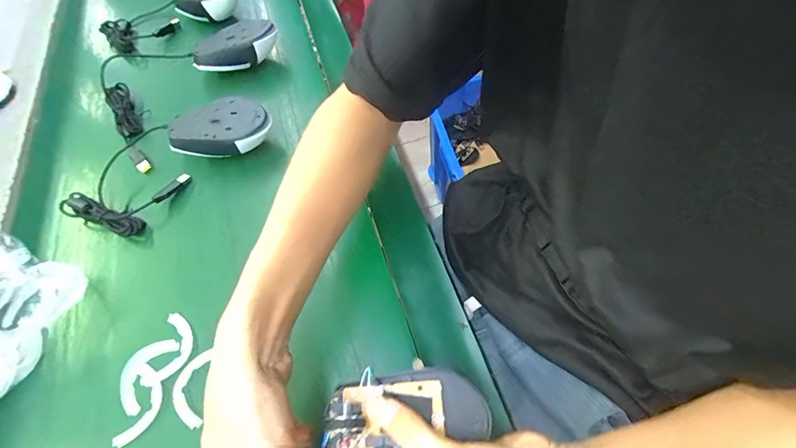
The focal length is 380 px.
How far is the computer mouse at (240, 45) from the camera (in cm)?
53.4
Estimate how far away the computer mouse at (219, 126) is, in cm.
45.7
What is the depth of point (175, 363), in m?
0.350
